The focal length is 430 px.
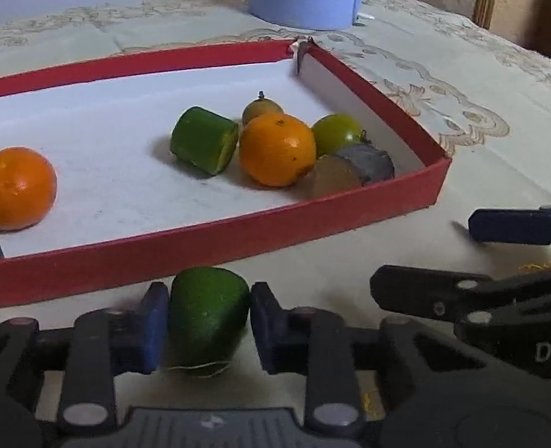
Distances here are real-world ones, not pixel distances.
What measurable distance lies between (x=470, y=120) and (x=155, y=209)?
298mm

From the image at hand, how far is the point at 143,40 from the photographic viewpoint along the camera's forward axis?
41.3 centimetres

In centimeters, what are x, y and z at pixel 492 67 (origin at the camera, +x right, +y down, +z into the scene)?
(30.2, -20.1, 49.9)

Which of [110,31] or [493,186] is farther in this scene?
[110,31]

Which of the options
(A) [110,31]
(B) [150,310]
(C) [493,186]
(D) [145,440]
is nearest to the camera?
(D) [145,440]

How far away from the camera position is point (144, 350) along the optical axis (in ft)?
0.324

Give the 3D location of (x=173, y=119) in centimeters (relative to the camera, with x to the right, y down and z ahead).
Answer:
(-7.1, -7.3, 28.8)

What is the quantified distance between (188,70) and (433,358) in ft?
0.958

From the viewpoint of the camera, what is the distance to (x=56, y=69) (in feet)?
0.879

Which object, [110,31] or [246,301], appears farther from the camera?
[110,31]

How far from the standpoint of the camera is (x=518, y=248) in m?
0.231

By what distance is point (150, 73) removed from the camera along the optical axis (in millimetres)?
304

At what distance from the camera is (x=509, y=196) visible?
273 millimetres

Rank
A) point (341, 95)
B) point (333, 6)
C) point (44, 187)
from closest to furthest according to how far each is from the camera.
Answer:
1. point (44, 187)
2. point (341, 95)
3. point (333, 6)

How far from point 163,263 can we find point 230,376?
0.184ft

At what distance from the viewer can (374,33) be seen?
1.727 ft

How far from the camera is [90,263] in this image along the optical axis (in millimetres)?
158

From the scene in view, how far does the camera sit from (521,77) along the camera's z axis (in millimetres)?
497

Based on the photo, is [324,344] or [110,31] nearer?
[324,344]

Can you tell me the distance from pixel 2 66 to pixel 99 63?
0.165 metres

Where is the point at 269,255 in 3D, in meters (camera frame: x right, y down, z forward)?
(-0.003, 0.015, 0.207)

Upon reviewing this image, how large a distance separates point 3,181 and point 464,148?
0.318 metres

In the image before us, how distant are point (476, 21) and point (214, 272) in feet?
3.843
